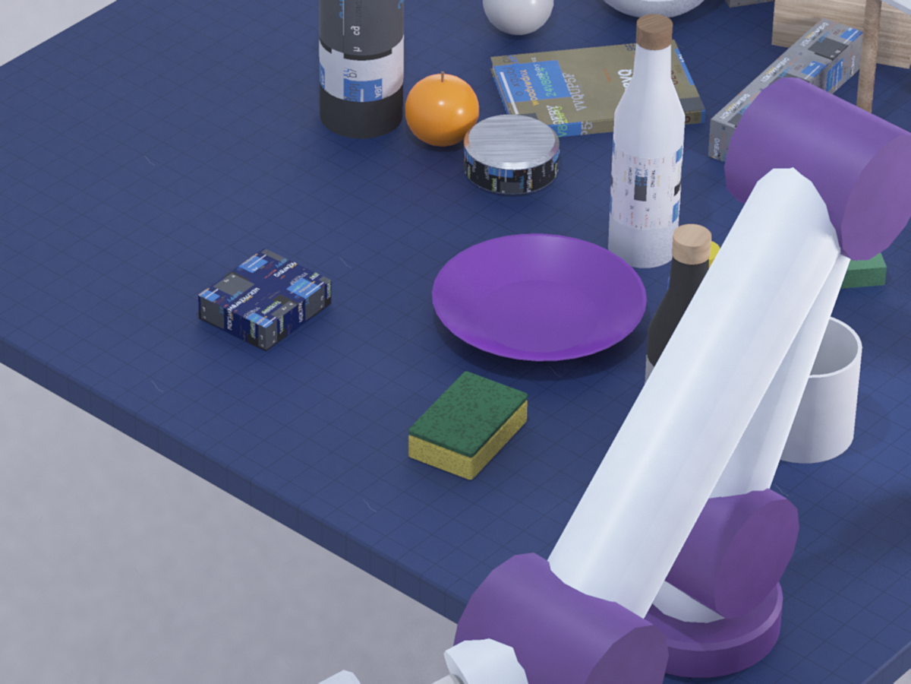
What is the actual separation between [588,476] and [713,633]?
9.81 inches

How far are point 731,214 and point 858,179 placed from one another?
66.2 centimetres

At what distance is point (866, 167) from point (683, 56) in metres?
0.878

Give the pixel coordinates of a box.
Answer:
(264, 299)

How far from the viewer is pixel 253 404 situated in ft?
10.739

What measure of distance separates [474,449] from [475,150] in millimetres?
419

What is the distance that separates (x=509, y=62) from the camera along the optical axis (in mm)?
3668

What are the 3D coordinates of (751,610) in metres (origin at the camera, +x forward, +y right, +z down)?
(3.022, 0.226, 0.205)

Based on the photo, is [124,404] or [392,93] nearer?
[124,404]

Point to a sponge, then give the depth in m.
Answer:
(468,425), 3.208 m

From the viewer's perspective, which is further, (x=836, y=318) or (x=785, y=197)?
(x=836, y=318)

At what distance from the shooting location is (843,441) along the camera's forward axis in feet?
10.586

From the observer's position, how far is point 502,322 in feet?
11.032

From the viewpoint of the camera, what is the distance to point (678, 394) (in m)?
2.777

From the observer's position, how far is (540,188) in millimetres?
3522

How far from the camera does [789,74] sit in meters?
3.610

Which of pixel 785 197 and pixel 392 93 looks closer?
pixel 785 197

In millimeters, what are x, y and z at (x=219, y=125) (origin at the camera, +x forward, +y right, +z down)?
(3602, -214, -197)

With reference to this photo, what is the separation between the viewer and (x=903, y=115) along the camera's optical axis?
143.01 inches
